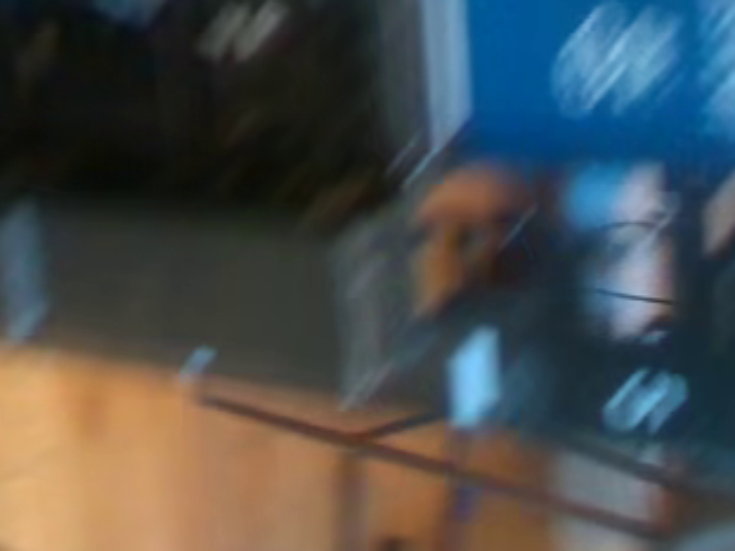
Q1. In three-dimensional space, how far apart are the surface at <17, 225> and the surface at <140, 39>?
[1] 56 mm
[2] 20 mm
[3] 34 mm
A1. [3]

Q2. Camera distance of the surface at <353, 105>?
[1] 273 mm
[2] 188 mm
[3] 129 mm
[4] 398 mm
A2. [2]

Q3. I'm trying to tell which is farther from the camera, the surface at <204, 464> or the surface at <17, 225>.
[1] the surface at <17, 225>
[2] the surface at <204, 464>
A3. [2]

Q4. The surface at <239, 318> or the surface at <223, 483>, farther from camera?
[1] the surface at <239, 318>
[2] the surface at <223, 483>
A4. [2]

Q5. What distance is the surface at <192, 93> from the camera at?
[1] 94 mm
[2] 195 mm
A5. [2]

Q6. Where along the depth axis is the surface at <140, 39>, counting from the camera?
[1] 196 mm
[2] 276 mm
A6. [1]

